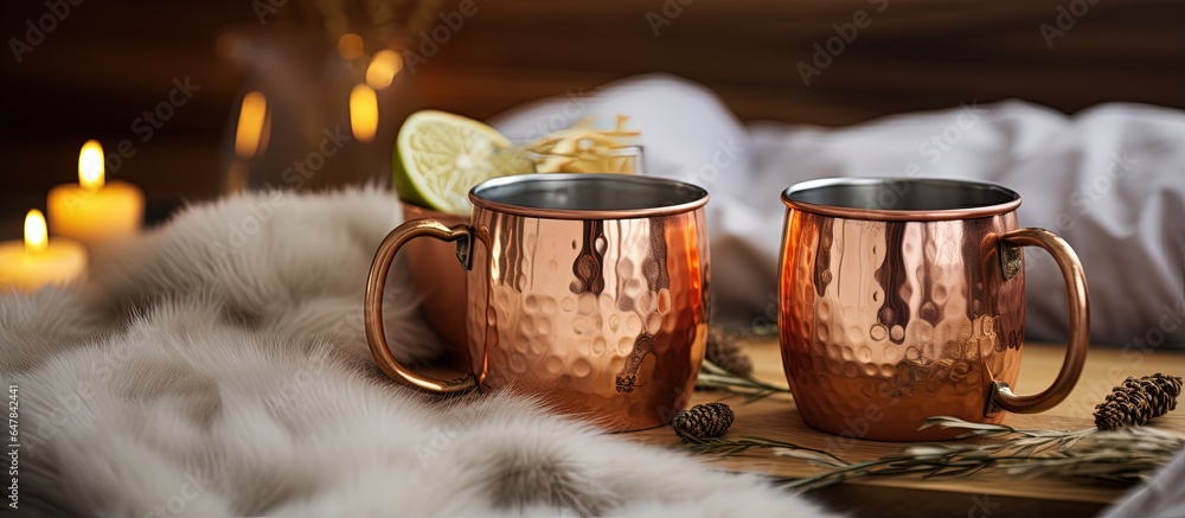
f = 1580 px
<question>What is the direct line distance between the stainless steel mug rim at 901,199 and the copper mug handle at 1076,319? No need to be exact. Use a full sentence.</question>
<answer>The vector from the stainless steel mug rim at 901,199 to the copper mug handle at 1076,319 has a length of 10 cm.</answer>
<question>What's the span of the copper mug at 574,294 along its longest direction? No need to be exact. Use a full sentence.</question>
<answer>Based on the photo, the length of the copper mug at 574,294 is estimated at 12 cm.</answer>
<question>Give me a length estimate for the stainless steel mug rim at 901,199. No need to be exact. Use a full sentence.</question>
<answer>End to end, the stainless steel mug rim at 901,199 spans about 9 cm.</answer>
